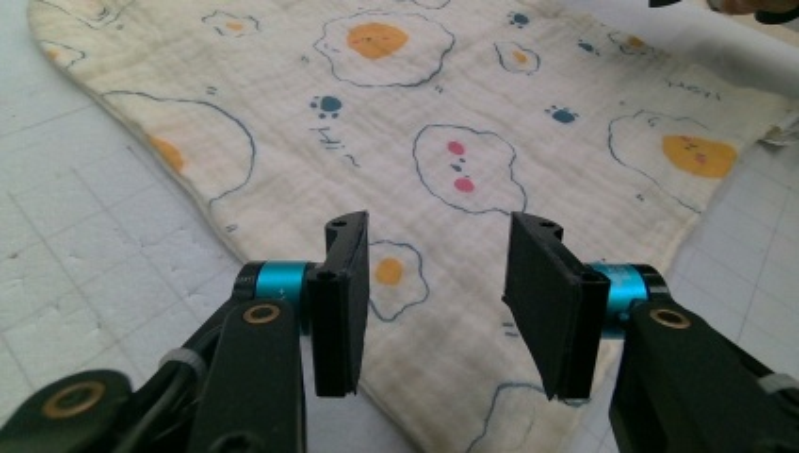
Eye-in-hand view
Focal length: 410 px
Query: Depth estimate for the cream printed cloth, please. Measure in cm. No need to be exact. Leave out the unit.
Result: 20
